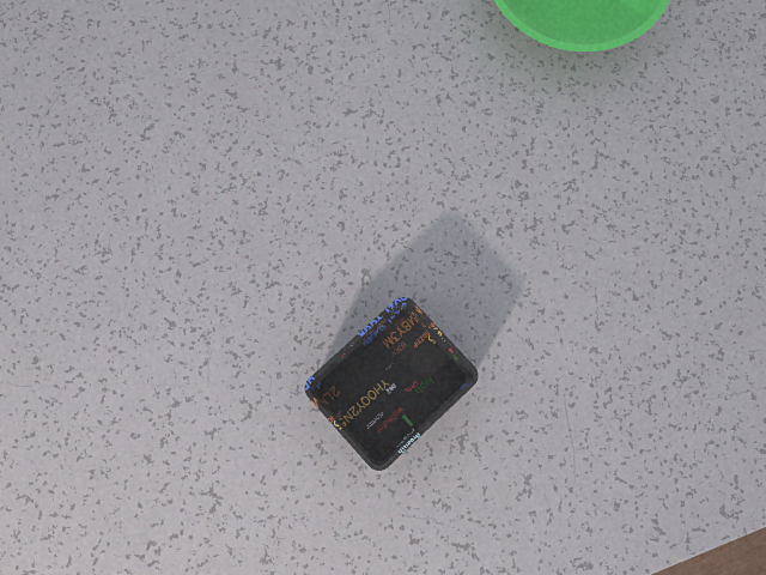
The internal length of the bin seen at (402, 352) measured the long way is 3in.
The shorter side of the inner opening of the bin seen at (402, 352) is 2in.
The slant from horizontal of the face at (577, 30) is 35 degrees.
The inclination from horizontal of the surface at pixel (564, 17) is 2 degrees.
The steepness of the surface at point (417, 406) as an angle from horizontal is 0 degrees.
